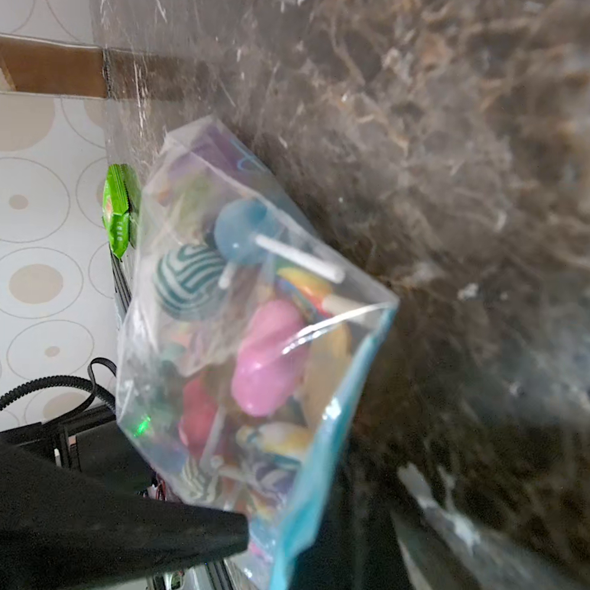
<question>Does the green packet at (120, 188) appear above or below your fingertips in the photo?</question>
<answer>In the photo, the green packet at (120, 188) is above the fingertips.</answer>
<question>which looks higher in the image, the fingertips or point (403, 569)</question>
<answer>The fingertips are higher in the image.</answer>
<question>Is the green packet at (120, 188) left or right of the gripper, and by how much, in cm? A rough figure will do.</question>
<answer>Estimate: 21 centimetres left.</answer>
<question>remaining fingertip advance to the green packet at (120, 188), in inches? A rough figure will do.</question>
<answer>Approximately 11 inches.</answer>
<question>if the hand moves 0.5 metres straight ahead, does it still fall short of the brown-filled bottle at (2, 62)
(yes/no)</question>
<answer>no</answer>
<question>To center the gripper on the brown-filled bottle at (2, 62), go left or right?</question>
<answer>Should be left.</answer>
